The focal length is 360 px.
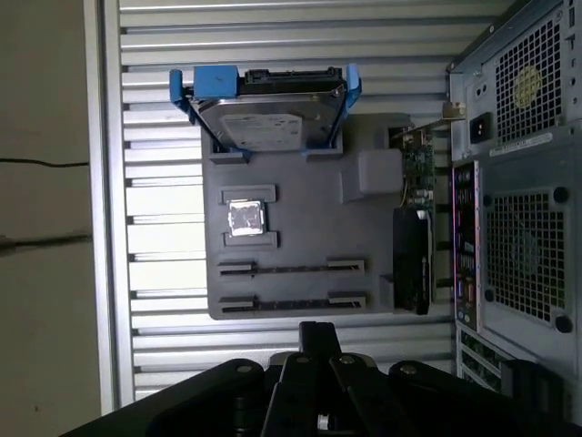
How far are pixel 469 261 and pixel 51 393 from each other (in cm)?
142.7

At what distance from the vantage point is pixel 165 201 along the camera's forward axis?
376 mm

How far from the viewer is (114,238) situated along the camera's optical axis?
0.38 metres

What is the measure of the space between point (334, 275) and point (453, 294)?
0.13 m

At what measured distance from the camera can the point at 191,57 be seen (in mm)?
374

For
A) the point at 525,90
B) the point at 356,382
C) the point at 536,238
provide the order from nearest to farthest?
1. the point at 356,382
2. the point at 536,238
3. the point at 525,90

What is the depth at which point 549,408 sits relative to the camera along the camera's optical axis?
227mm

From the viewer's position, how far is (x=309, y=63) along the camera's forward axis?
0.38 meters

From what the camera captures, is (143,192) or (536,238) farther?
(143,192)

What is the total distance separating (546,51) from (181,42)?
0.33 metres

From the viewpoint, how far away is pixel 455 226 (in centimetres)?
36.4

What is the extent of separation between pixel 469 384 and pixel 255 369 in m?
0.06

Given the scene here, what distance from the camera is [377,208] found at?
1.215ft

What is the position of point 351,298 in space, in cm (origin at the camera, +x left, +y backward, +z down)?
(-5.9, -35.4, 7.5)

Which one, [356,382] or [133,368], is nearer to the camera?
[356,382]

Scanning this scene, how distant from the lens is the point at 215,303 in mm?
372

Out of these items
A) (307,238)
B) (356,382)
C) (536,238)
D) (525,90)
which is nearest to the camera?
(356,382)

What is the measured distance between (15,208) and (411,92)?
1317 mm

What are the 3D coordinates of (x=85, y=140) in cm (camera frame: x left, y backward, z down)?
(68.0, -117.7, -27.0)

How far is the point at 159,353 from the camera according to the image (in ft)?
1.25

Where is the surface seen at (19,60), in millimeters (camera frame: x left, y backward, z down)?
(895, -1170, -532)
